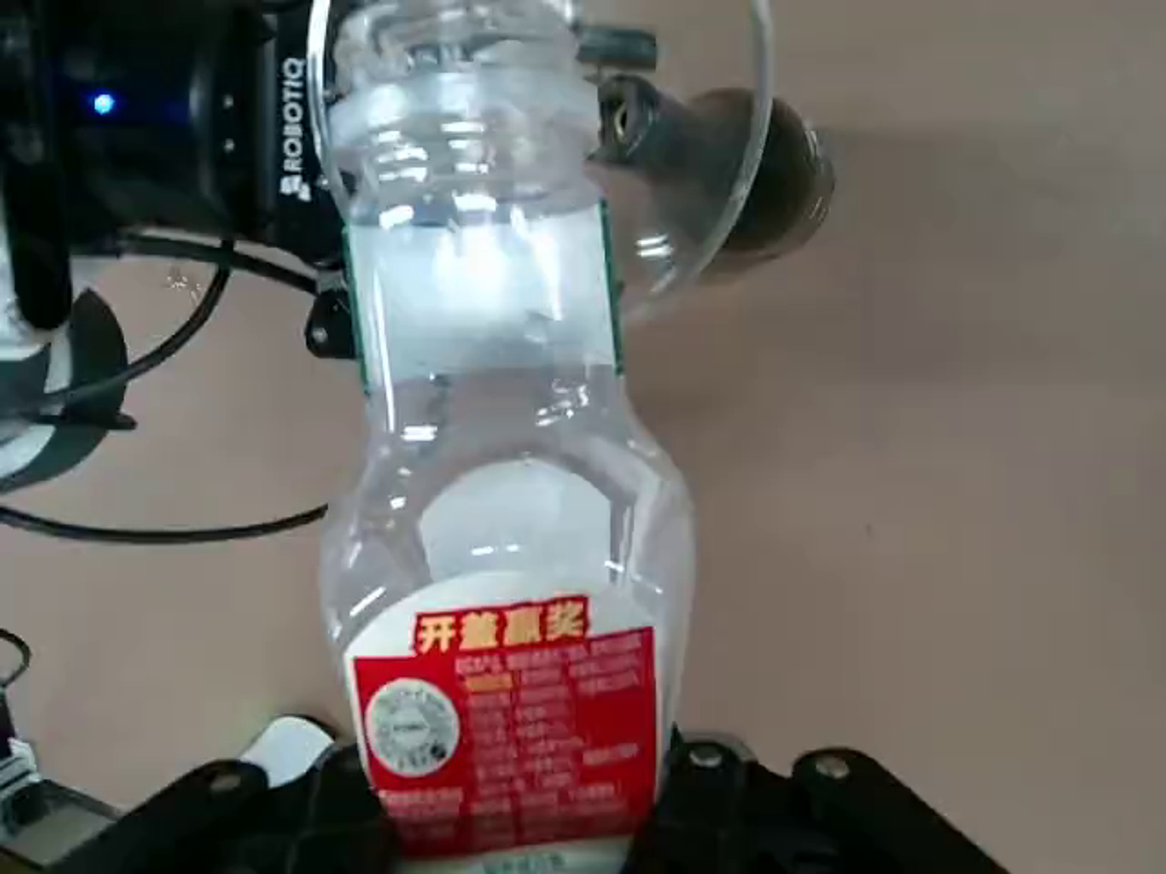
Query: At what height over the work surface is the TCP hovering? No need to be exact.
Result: roughly 40 cm
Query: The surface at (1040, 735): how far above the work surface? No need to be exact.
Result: roughly 0 cm
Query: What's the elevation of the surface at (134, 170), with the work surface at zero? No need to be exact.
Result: roughly 38 cm
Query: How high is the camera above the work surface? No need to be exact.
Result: roughly 52 cm
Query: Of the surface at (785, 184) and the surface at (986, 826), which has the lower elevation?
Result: the surface at (986, 826)
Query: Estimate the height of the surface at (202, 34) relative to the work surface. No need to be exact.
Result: roughly 36 cm
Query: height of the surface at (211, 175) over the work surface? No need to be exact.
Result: roughly 36 cm
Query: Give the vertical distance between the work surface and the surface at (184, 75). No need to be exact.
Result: roughly 37 cm
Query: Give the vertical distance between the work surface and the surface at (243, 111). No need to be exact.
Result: roughly 36 cm
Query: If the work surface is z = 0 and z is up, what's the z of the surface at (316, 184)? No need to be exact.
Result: roughly 35 cm
